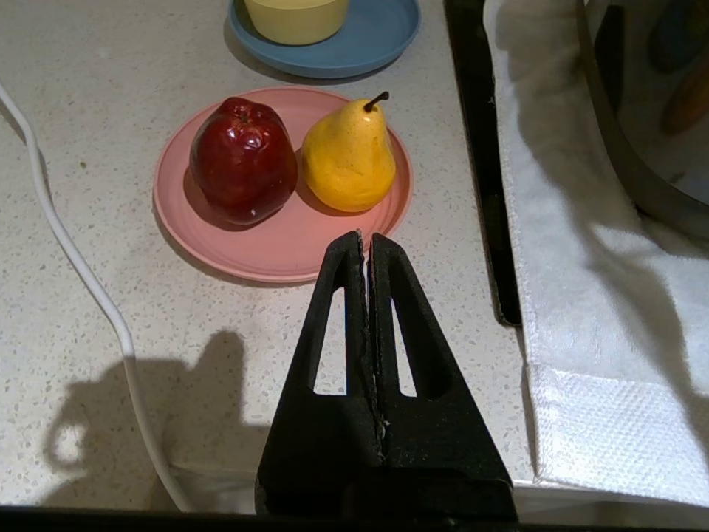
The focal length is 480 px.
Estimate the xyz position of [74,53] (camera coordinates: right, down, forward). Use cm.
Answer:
(-28.5, -21.6, 46.6)

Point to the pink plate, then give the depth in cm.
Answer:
[282,244], 35.8 cm

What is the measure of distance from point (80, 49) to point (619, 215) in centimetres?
52.7

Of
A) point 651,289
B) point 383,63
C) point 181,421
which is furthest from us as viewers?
point 383,63

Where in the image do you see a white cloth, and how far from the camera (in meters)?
(614, 355), 0.337 meters

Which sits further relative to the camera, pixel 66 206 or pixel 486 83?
pixel 486 83

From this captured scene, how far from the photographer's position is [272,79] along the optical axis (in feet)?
1.535

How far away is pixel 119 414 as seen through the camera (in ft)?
0.943

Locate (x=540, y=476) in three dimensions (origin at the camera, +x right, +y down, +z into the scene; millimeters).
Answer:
(113, 128, 300)

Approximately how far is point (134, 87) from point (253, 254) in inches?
9.13

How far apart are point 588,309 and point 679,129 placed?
0.128m

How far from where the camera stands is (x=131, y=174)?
390mm

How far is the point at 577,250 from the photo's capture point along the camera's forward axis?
1.221 ft

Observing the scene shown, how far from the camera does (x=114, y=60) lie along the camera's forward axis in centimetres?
46.3

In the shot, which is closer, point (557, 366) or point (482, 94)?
point (557, 366)

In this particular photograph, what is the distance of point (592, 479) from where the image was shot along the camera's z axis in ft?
0.985

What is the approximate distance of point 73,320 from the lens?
0.317m

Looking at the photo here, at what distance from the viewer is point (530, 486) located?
0.301 meters

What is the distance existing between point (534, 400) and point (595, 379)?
0.046m
